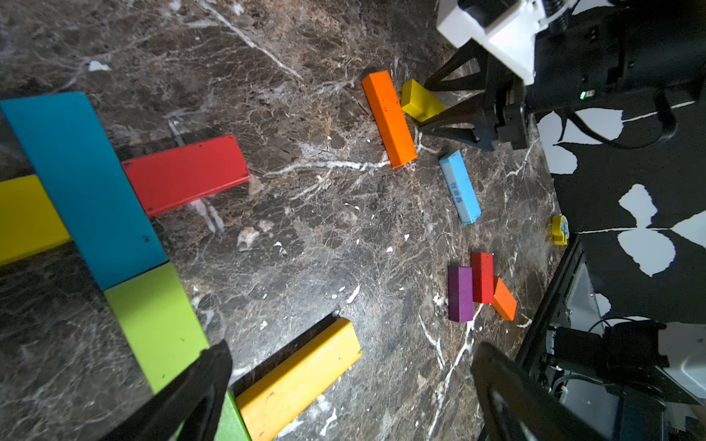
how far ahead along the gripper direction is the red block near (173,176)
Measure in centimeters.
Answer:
7.3 cm
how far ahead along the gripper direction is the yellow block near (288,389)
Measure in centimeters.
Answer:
3.5 cm
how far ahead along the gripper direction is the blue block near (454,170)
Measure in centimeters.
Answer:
23.1 cm
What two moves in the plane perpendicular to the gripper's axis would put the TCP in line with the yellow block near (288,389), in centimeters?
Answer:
left: 3.9 cm; down: 8.5 cm
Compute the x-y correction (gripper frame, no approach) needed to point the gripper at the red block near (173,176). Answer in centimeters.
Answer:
left: 9.9 cm; up: 4.2 cm
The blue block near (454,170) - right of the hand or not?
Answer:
yep
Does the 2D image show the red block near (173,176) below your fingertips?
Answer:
nope
